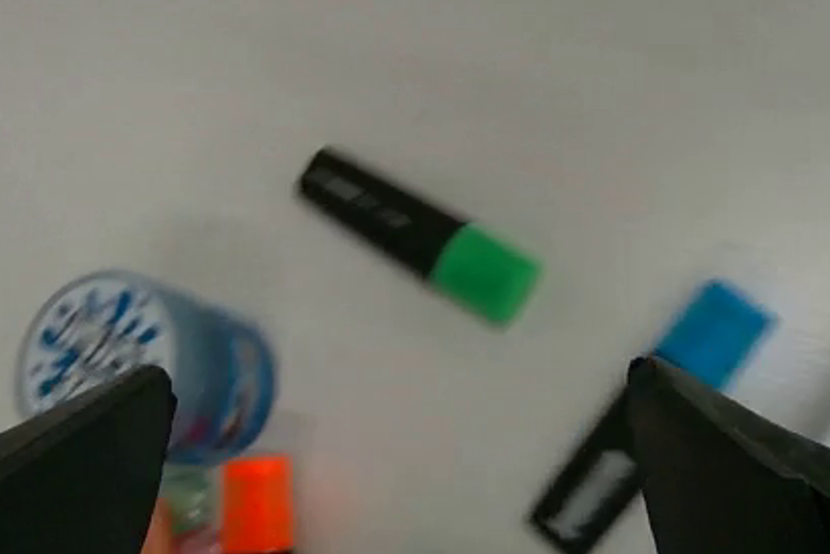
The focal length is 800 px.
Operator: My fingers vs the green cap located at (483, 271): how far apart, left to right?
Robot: right by 2.6 centimeters
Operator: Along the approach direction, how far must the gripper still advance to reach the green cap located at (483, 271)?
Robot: roughly 10.5 centimeters
